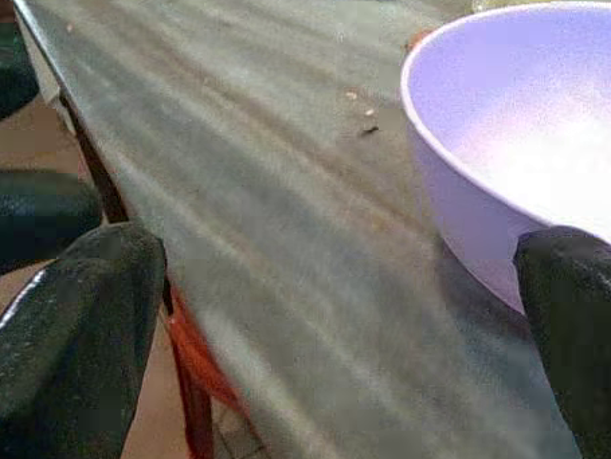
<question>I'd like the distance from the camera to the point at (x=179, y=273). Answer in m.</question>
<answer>~0.189m.</answer>
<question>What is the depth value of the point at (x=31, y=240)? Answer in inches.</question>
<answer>~4.5in.</answer>
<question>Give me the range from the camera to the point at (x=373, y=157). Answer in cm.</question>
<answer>~23.2cm.</answer>
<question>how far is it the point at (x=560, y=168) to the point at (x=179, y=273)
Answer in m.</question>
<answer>~0.141m.</answer>
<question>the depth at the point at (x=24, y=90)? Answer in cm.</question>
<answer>~17.1cm.</answer>
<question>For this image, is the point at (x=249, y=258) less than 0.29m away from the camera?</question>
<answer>Yes.</answer>
